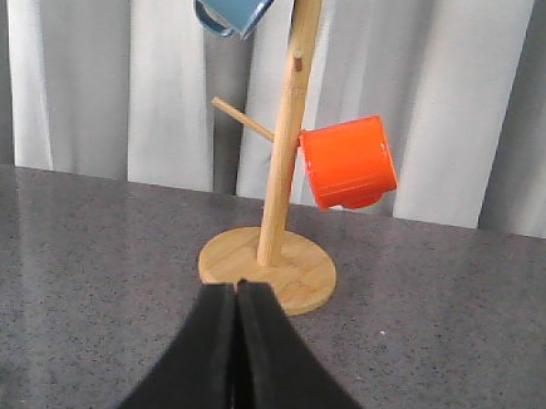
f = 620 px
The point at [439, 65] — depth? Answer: Somewhere near 24.8 inches.
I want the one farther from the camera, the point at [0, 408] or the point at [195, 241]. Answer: It's the point at [195, 241].
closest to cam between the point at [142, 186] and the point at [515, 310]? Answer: It's the point at [515, 310].
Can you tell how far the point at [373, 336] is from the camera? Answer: Somewhere near 21.0 inches.
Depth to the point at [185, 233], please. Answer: 25.0 inches, roughly.
